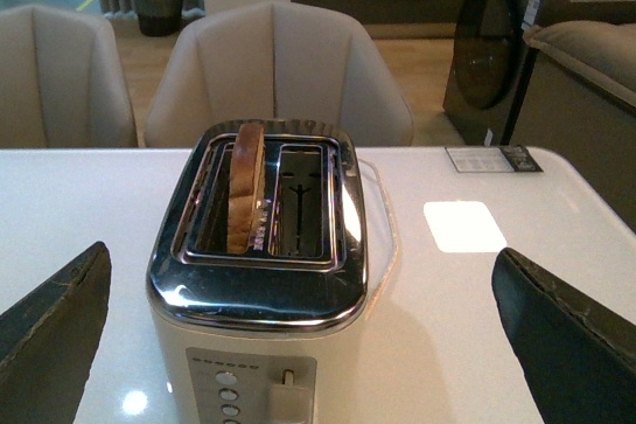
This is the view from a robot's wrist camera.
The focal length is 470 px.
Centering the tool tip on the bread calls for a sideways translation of 20 mm to the left.
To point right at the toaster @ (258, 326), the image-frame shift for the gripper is down.
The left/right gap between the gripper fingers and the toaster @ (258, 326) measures 11 mm to the left.
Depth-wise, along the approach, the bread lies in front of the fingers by 228 mm.
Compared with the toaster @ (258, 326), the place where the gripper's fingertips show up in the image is higher.
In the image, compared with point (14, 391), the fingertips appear higher.
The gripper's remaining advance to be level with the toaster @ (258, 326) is 114 mm.
